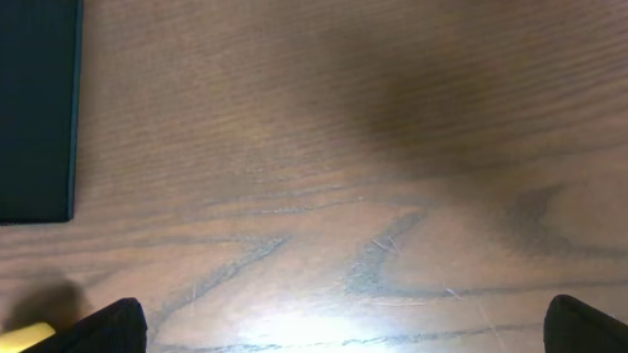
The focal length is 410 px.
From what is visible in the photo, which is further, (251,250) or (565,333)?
(251,250)

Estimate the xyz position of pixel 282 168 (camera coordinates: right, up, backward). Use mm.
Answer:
(-19, 5, -251)

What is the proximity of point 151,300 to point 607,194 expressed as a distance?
0.27m

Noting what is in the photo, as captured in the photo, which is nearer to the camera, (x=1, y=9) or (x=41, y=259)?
(x=1, y=9)

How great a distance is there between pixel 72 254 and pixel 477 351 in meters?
0.25

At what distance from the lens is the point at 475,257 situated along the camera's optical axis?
0.745 feet

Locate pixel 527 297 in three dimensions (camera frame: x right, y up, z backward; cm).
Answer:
(11.9, -6.7, -22.0)

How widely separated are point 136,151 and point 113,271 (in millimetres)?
76

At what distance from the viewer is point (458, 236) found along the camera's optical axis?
230 millimetres

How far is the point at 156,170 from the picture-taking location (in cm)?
26.5

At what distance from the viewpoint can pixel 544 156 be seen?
0.23 meters

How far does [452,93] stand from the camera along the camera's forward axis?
238 mm

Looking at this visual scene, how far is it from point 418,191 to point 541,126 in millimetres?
79

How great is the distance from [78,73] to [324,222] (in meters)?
0.19

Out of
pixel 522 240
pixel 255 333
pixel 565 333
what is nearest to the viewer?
pixel 565 333

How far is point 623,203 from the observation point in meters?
0.22

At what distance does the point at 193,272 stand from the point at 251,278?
0.04 m

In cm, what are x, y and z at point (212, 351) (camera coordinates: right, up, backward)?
(-6.0, -10.4, -24.8)

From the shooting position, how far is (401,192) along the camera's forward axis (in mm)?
237

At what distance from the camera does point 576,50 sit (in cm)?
22.8

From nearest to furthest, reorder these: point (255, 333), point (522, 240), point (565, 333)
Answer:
point (565, 333) → point (522, 240) → point (255, 333)

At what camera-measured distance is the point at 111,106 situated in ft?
0.90

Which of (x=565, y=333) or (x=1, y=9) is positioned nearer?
(x=565, y=333)
